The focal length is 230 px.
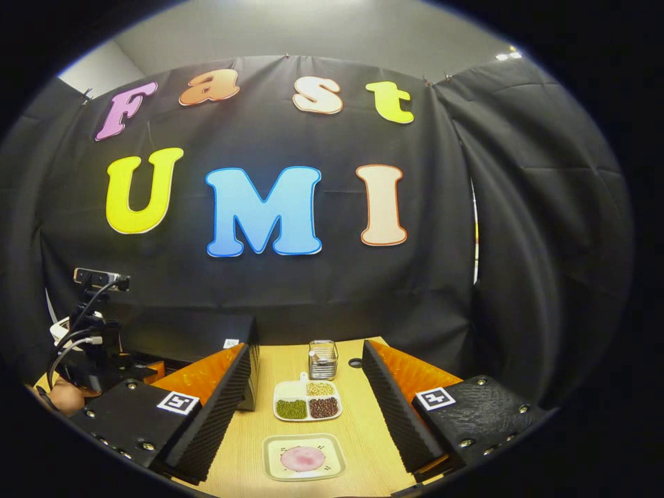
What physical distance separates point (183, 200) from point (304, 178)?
39.1 centimetres

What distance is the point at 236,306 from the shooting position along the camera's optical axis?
629 mm

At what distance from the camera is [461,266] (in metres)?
0.82

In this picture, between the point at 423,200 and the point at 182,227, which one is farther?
the point at 423,200

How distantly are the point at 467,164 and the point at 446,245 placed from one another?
460 mm

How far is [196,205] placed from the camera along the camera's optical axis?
57.2 centimetres

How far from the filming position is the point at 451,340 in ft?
2.66

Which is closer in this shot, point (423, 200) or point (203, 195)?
point (203, 195)

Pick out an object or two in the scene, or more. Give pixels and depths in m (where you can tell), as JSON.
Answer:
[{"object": "small glass jar", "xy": [322, 360]}, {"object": "oven", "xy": [189, 335], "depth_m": 0.384}, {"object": "small square plate", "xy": [303, 458]}]

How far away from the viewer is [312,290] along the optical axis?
0.69 m

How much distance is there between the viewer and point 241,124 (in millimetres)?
591

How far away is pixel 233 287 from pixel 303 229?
29.8cm

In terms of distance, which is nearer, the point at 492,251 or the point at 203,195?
the point at 203,195

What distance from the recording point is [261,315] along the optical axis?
0.65 m

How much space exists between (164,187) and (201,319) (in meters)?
0.48

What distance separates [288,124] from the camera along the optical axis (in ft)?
2.10

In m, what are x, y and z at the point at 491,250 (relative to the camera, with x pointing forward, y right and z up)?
(0.756, 0.676, -0.002)

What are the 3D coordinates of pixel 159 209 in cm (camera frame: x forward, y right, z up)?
(52.8, -53.0, 14.8)
